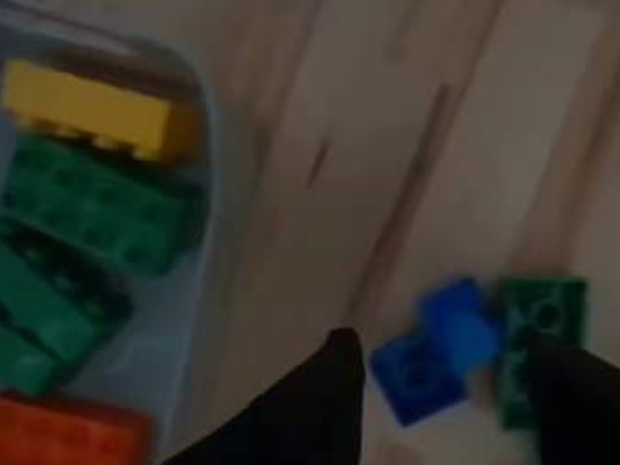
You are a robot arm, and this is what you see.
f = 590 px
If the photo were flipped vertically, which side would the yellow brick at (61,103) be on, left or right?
left
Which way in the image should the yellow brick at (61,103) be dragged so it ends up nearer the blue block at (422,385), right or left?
right
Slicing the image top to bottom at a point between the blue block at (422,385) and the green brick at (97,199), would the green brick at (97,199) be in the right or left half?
left
